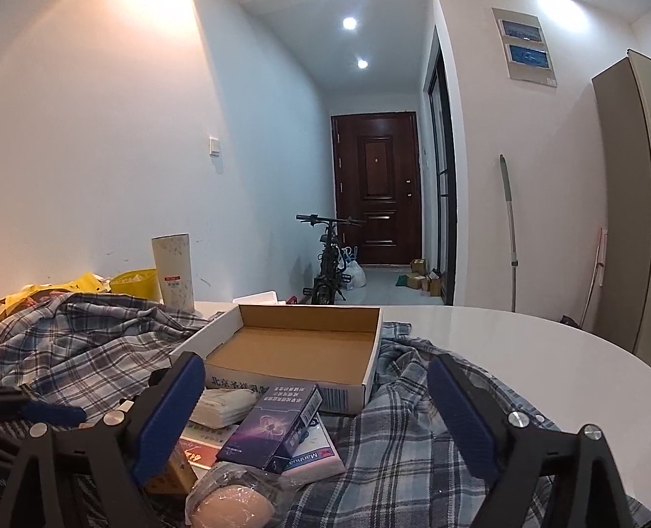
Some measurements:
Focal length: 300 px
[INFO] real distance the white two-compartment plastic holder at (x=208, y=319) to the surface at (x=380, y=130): white two-compartment plastic holder not found
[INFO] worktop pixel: (x=561, y=367)
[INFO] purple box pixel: (x=273, y=423)
